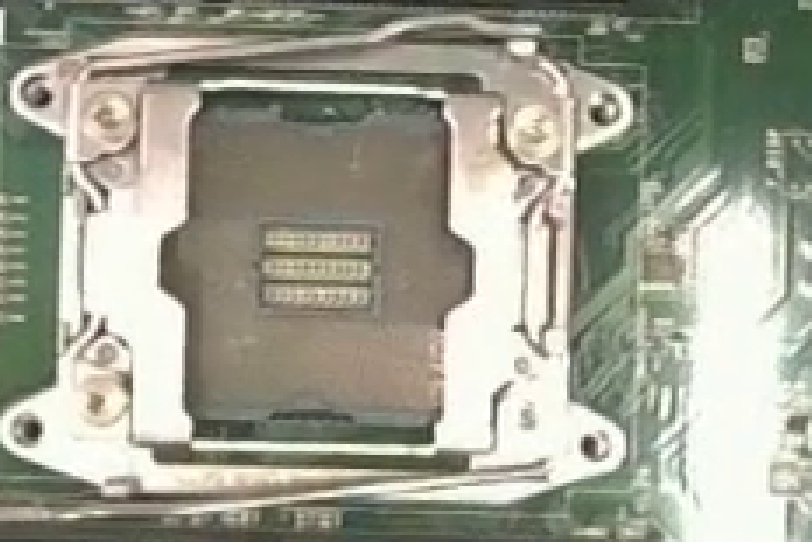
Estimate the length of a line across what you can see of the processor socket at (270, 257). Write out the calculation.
Actual size ~ 8.4 cm
Opposite edges: (60, 253), (571, 263)
Apparent size = sqrt((571 - 60)**2 + (263 - 253)**2) = 511 px
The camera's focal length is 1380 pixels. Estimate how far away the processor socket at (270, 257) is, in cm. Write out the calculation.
Distance from the camera = focal length * actual size / apparent size = 1380 * 8.4 / 511 = 22.7 cm
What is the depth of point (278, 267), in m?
0.227
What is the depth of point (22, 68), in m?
0.230
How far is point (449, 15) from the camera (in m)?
0.226
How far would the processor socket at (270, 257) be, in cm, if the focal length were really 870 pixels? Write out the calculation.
Distance from the camera = focal length * actual size / apparent size = 870 * 8.4 / 511 = 14.3 cm
